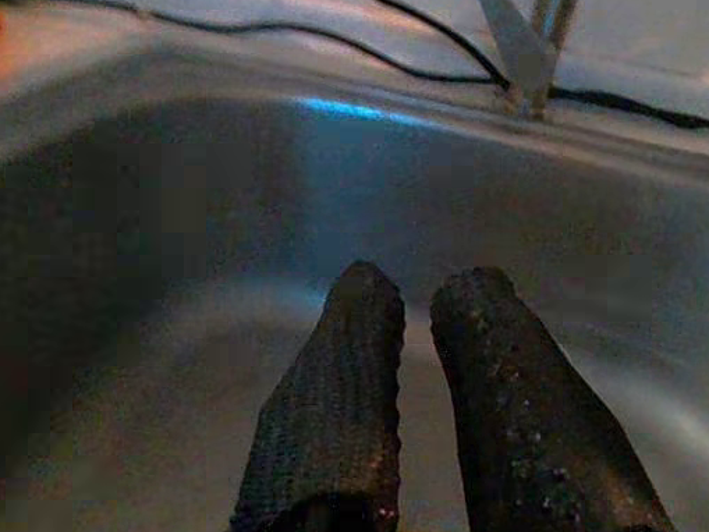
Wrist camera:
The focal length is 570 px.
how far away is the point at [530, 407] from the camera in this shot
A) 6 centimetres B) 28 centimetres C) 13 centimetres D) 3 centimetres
A) 6 centimetres
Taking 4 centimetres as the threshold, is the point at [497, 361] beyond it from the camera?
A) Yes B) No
A) Yes
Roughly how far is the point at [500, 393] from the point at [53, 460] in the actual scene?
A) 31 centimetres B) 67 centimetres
A) 31 centimetres
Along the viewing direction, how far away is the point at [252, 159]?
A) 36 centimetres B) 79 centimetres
A) 36 centimetres
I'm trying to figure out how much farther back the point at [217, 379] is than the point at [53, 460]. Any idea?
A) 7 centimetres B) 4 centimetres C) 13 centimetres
A) 7 centimetres
